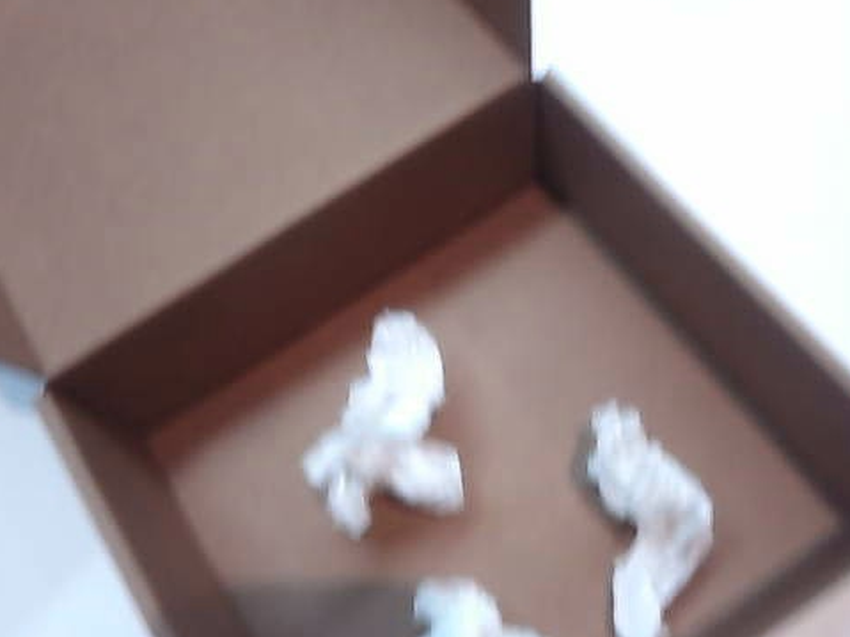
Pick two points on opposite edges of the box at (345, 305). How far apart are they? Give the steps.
Actual span ≈ 20.0 cm
Edges: (86, 502), (592, 120)
Span in pixels = √((592 - 86)² + (502 - 120)²) = 634 px
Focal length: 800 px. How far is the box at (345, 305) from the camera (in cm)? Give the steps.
Depth = focal length · actual span / span in pixels = 800 · 20.0 / 634 = 25.2 cm
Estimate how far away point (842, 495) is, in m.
0.27
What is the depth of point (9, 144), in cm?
29.1
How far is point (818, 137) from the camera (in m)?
0.32
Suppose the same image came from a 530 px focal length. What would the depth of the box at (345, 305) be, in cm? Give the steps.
Depth = focal length · actual span / span in pixels = 530 · 20.0 / 634 = 16.7 cm
